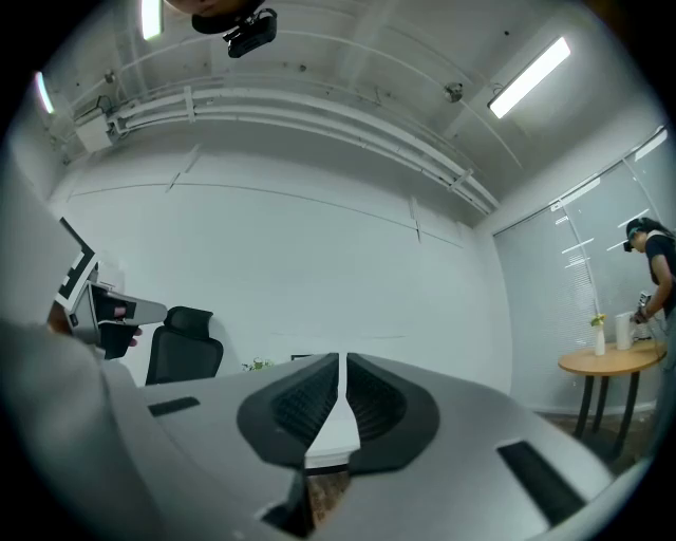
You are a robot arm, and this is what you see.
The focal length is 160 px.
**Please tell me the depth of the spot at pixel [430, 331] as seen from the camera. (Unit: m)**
That's 1.28 metres.

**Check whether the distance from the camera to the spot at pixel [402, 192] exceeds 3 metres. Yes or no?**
No.

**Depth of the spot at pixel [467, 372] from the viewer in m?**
Looks like 1.29 metres.

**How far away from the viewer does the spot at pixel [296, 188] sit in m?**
Looks like 1.29 metres.

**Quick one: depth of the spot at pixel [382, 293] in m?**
I'd estimate 1.24 metres.

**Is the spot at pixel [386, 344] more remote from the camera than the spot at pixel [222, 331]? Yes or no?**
Yes.

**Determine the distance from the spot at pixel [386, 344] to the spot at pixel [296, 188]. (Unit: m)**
The distance is about 1.49 metres.

